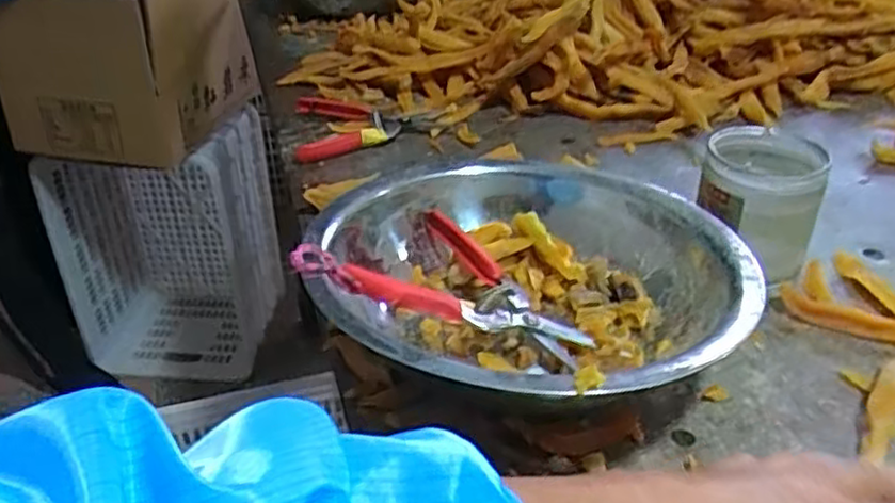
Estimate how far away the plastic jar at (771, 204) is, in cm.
56.3
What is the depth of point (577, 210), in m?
0.445
